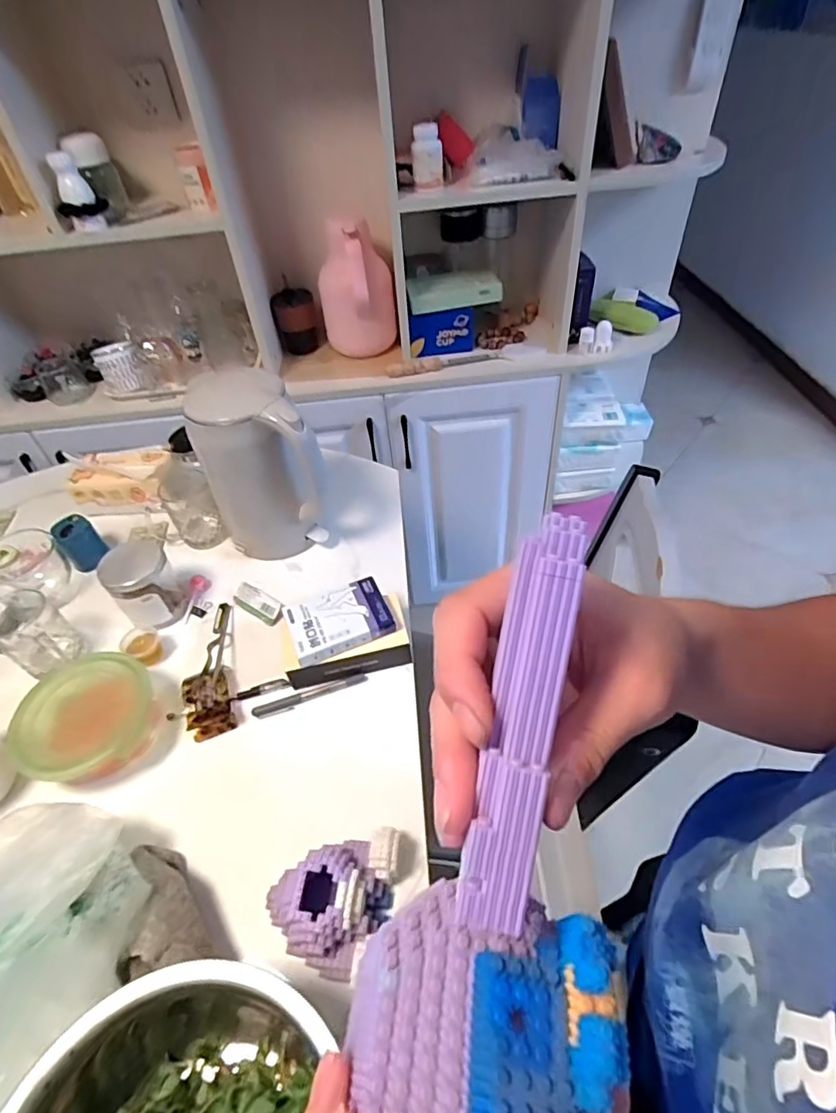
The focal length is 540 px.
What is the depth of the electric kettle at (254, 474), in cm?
74.5
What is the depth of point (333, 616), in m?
0.654
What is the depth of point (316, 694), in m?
0.658
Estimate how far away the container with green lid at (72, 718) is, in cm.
62.3
